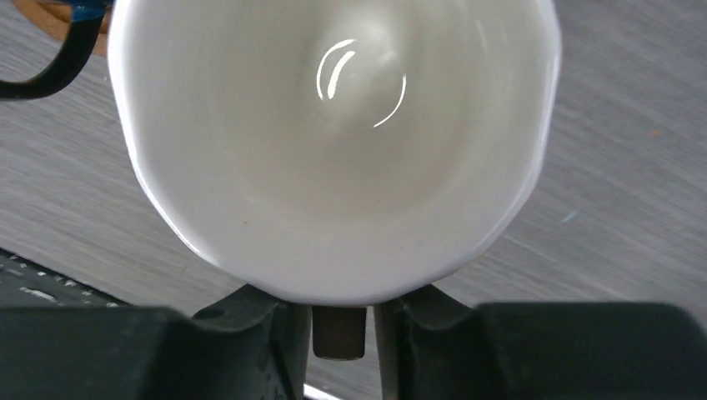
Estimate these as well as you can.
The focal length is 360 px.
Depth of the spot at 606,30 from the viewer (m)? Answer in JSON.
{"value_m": 0.160}

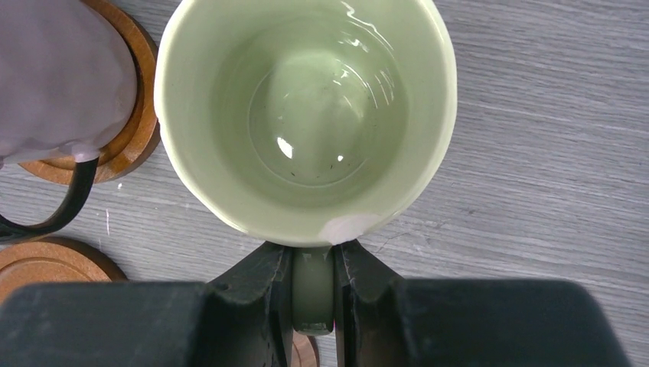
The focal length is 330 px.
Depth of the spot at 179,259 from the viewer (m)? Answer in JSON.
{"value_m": 0.207}

